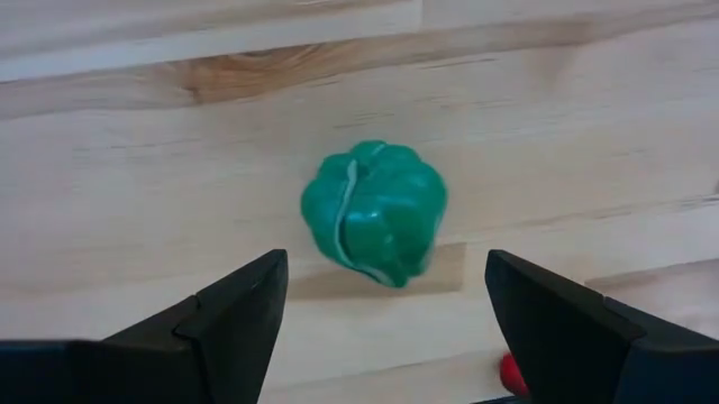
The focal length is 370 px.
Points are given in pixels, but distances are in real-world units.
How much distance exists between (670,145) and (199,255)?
0.212 m

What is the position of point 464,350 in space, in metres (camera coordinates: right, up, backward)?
(0.060, -0.085, -0.213)

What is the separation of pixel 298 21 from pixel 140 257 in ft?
0.379

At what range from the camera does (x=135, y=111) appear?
12.4cm

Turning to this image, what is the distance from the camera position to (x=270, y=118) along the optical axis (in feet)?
0.430

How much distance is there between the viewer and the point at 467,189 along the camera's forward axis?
15.7 cm

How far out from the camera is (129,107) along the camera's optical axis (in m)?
0.123

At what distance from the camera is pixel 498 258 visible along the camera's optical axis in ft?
0.332

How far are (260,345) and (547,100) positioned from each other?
13.3 centimetres

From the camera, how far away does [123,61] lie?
116 mm

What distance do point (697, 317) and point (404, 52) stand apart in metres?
0.250

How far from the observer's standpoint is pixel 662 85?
144 mm

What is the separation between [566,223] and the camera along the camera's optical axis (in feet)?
0.571

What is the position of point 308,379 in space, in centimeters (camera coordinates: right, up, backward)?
(-3.1, -10.0, -20.8)

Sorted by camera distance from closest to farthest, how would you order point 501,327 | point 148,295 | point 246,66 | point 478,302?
point 501,327 < point 246,66 < point 148,295 < point 478,302

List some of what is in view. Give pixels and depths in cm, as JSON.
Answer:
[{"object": "green toy pepper", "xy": [373, 213], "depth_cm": 11.8}]

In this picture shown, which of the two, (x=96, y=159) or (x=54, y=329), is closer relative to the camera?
(x=96, y=159)

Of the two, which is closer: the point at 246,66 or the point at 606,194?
the point at 246,66
